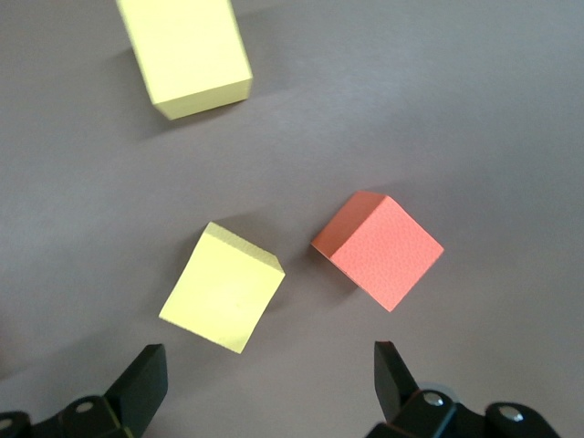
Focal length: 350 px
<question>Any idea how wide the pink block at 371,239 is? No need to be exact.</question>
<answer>8 cm.</answer>
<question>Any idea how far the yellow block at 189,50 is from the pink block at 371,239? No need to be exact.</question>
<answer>16 cm.</answer>
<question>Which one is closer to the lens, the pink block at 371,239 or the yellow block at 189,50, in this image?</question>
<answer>The yellow block.</answer>
